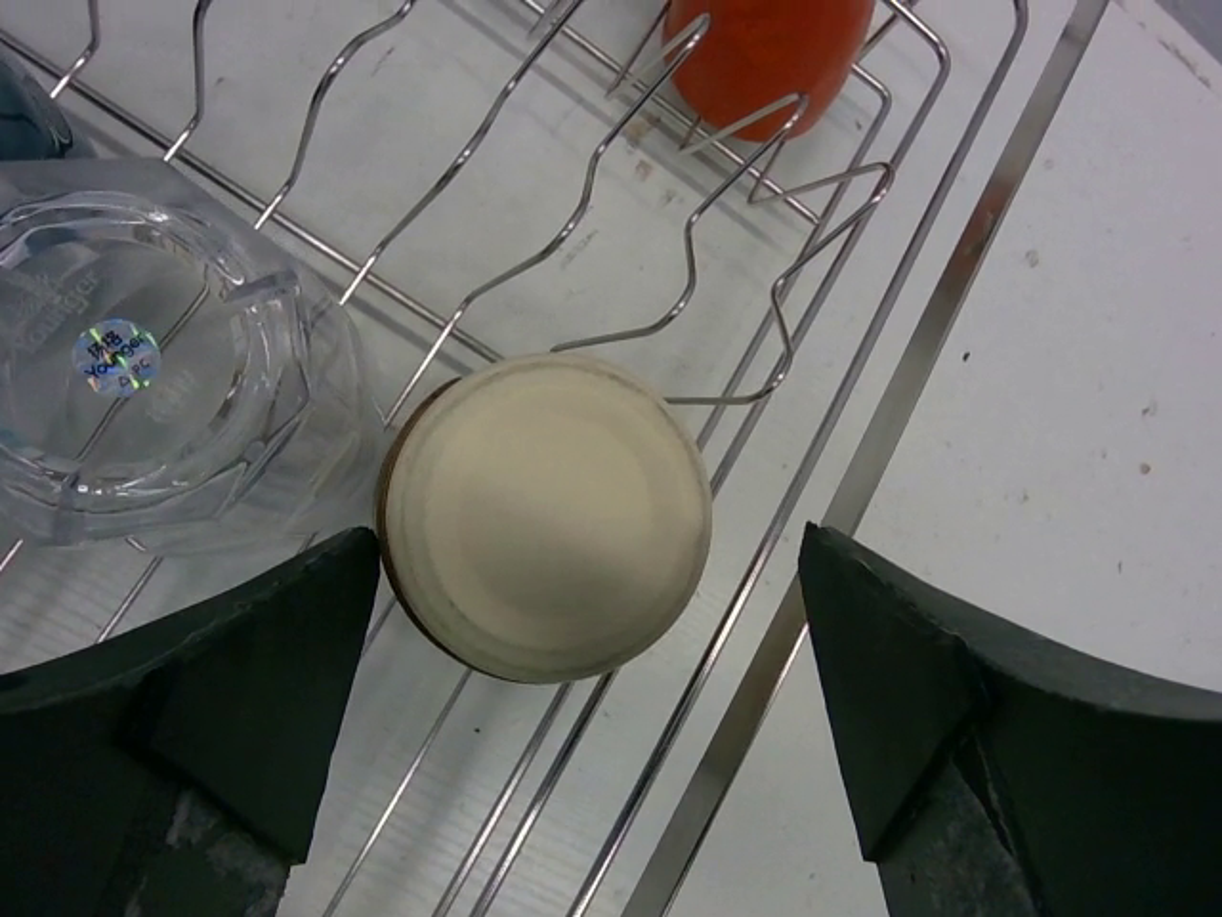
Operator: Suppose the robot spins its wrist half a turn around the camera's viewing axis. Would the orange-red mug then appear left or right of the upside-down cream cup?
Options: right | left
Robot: left
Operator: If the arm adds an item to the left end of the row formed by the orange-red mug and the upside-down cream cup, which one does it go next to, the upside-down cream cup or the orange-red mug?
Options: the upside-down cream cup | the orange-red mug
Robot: the upside-down cream cup
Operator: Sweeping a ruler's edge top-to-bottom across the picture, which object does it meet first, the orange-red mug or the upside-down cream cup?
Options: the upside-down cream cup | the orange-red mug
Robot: the orange-red mug
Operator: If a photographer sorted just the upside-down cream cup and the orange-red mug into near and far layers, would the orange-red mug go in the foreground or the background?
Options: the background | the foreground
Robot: the background
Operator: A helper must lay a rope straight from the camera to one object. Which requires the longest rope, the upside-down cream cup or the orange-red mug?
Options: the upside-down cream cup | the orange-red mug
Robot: the orange-red mug
